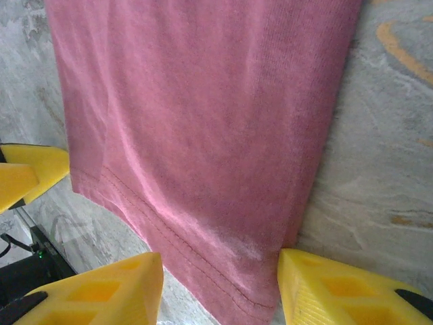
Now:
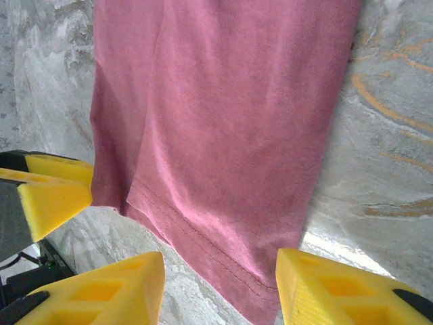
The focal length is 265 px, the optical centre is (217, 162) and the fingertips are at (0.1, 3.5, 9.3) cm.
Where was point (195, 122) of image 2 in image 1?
[163, 100]
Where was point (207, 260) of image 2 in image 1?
[186, 265]
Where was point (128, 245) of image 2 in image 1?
[112, 238]
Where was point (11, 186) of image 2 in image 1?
out of view
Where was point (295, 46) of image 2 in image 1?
out of view
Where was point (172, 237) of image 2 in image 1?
[147, 236]
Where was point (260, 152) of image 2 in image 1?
[241, 138]
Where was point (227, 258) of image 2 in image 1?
[208, 265]
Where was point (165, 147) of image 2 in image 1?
[130, 132]
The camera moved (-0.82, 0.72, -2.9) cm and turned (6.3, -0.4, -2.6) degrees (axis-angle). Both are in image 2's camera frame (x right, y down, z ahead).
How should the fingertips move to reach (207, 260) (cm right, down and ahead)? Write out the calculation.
Match in image 1: (186, 265)
Lens distortion: small
Without the rotation = (186, 265) rotated by (-6.3, 0.4, 2.6) degrees = (181, 298)
Disparity in y = 298 - 260 = 38 px
Pixels from centre = 298 - 162 = 136 px
Depth = (focal length × move down - pixels from centre × move ahead) / disparity = (265 × 0.72 - 136 × (-2.9)) / 38 = (190.8 - (-394.4)) / 38 = 585.2 / 38 = 15.4 cm
Right of the camera = (x - centre x) × depth / focal length = (207 - 217) × 15.4 / 265 = -0.6 cm
Down from the camera = (y - centre y) × depth / focal length = (260 - 162) × 15.4 / 265 = 5.7 cm
From the fingertips = (right, down, depth) - fingertips = (-0.6, 5.7, 15.4) - (0.1, 3.5, 9.3) = (-0.7, 2.2, 6.1) cm
Between the fingers? no
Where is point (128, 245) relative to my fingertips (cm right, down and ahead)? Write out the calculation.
Match in image 1: (112, 238)
Lens distortion: small
Without the rotation = (112, 238) rotated by (-6.3, 0.4, 2.6) degrees = (106, 265)
Disparity in x = 106 - 128 = -22 px
Pixels from centre = 106 - 217 = -111 px
Depth = (focal length × move right - pixels from centre × move ahead) / disparity = (265 × (-0.82) - (-111) × (-2.9)) / (-22) = (-217.3 - 321.9) / (-22) = -539.2 / (-22) = 24.5 cm
Right of the camera = (x - centre x) × depth / focal length = (128 - 217) × 24.5 / 265 = -8.2 cm
Down from the camera = (y - centre y) × depth / focal length = (245 - 162) × 24.5 / 265 = 7.7 cm
From the fingertips = (right, down, depth) - fingertips = (-8.2, 7.7, 24.5) - (0.1, 3.5, 9.3) = (-8.3, 4.2, 15.2) cm
Between the fingers? no
